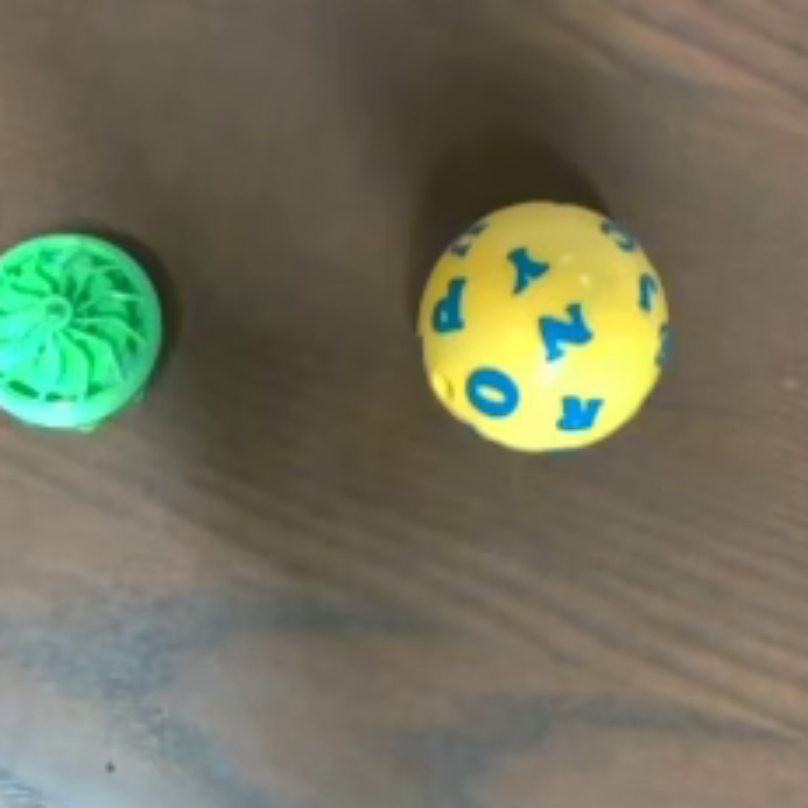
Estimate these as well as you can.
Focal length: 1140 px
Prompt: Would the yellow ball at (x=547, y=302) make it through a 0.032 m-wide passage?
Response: Nope.

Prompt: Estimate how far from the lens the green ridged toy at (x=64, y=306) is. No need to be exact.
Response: That's 30 cm.

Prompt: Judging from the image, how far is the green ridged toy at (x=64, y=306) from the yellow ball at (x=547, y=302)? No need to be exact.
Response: Roughly 12 cm.

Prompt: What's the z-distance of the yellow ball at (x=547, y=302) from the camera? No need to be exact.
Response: Its depth is about 27 cm.

